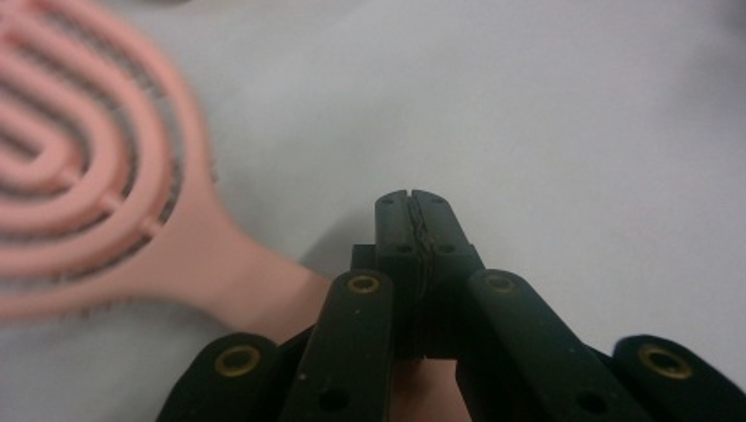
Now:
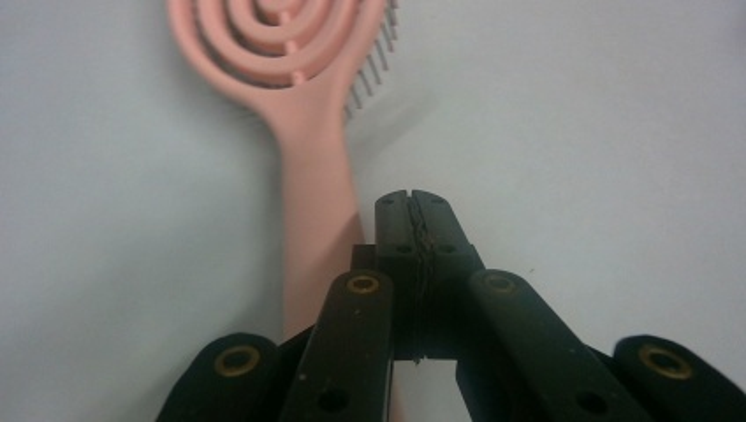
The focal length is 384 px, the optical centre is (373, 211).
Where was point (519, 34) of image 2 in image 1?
[429, 123]
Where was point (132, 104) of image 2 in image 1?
out of view
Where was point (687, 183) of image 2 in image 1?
[633, 304]
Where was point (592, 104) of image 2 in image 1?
[517, 209]
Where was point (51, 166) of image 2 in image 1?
out of view
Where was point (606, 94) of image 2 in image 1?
[534, 193]
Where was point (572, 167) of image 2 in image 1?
hidden
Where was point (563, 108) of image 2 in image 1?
[483, 219]
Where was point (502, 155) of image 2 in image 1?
hidden
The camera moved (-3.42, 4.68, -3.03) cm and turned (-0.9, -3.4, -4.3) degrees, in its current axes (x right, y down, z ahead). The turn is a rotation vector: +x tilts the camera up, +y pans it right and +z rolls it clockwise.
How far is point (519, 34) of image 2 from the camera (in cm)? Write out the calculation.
In image 1: (429, 123)
Lens distortion: small
Corrected for the turn = (429, 123) rotated by (0.9, 3.4, 4.3) degrees = (460, 121)
Disparity in y = 121 - 34 = 87 px
Pixels from centre = 121 - 211 = -90 px
Depth = (focal length * move down - pixels from centre * move ahead) / disparity = (384 * 4.68 - (-90) * (-3.03)) / 87 = (1797.12 - 272.7) / 87 = 1524.42 / 87 = 17.5 cm
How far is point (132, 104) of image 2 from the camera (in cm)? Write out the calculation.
In image 1: out of view, so can't triangulate
Depth by eye: about 13.7 cm
